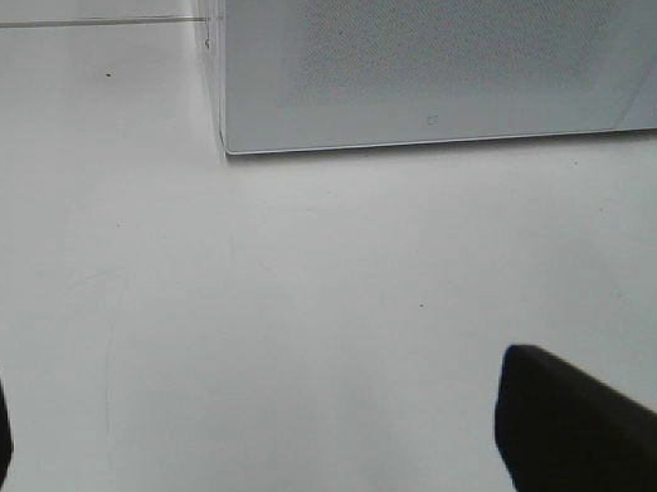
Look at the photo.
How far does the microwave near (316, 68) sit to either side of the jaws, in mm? 53 millimeters right.
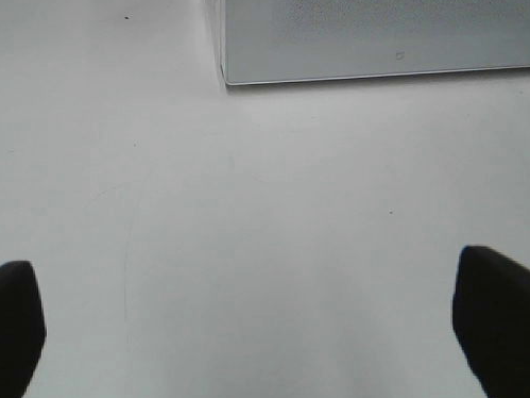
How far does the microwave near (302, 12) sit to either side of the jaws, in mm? 53 millimeters right.
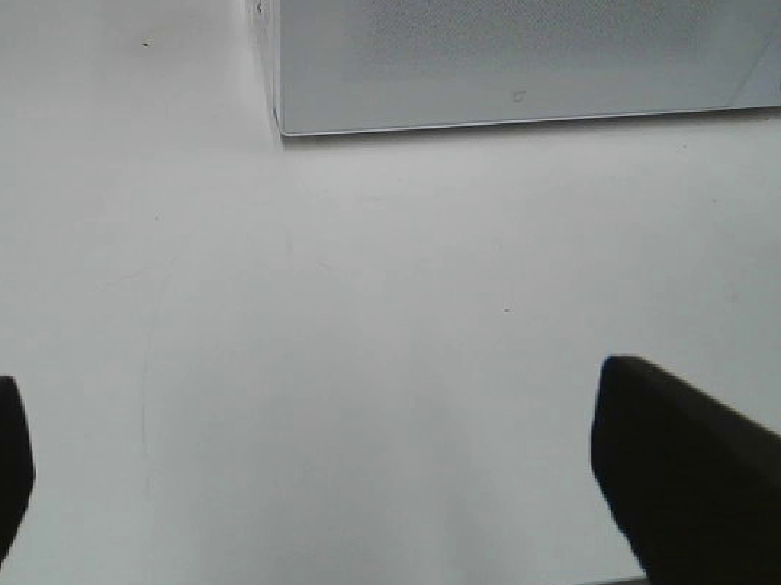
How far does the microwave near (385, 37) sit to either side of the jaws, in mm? 53 millimeters right.
